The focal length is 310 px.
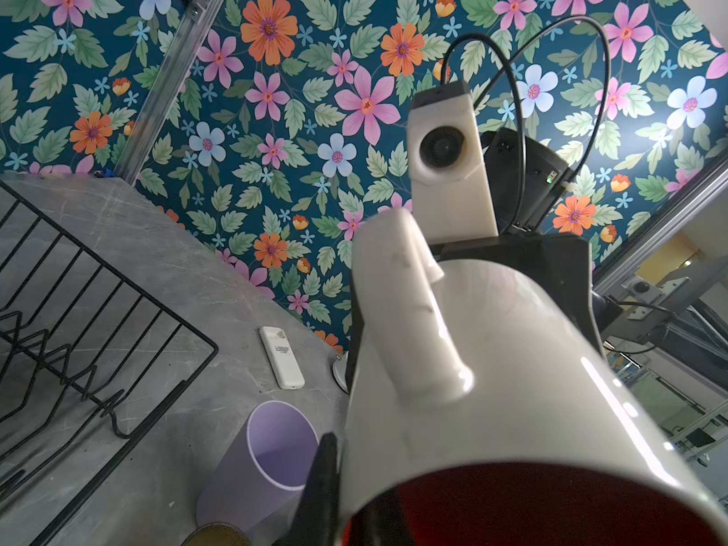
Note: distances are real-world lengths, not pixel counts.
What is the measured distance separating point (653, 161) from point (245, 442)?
35.04 inches

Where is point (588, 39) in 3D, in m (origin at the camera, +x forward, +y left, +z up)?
(0.609, -0.430, 0.419)

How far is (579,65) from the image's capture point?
62.2 centimetres

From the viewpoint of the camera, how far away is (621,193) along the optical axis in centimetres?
68.5

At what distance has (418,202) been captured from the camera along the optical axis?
17.7cm

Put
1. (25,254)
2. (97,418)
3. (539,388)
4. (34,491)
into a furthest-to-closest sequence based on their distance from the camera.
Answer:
(25,254) > (97,418) > (34,491) > (539,388)

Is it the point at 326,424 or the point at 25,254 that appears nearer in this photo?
the point at 25,254

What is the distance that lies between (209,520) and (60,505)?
0.417 ft

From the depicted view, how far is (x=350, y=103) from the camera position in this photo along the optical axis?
0.66 m

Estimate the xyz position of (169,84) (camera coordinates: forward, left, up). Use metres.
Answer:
(0.639, 0.418, 0.377)

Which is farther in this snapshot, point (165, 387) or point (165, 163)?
point (165, 163)

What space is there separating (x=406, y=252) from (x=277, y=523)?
16.79 inches

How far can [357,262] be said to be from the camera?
8.3cm

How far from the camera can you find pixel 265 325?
63.5 cm

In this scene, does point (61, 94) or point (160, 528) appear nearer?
point (160, 528)

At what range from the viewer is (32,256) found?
15.48 inches

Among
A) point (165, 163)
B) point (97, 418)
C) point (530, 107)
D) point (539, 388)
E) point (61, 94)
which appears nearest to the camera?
point (539, 388)

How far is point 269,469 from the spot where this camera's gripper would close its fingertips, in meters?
0.32

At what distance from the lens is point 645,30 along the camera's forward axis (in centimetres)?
60.1

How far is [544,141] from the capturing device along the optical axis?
0.66 m

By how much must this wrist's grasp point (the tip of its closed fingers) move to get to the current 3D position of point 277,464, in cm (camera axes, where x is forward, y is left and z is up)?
(24.8, 9.4, -15.3)

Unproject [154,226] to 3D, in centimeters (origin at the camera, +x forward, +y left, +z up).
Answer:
(61.8, 43.7, 9.0)

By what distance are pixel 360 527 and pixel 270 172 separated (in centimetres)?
72.9

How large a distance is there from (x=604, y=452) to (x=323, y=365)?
0.65m

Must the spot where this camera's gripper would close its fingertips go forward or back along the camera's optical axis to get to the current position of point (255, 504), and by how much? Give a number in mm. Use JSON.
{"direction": "forward", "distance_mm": 180}

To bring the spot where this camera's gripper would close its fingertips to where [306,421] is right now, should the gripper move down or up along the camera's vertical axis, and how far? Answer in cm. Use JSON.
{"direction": "down", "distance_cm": 10.3}

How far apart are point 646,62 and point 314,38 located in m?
0.65
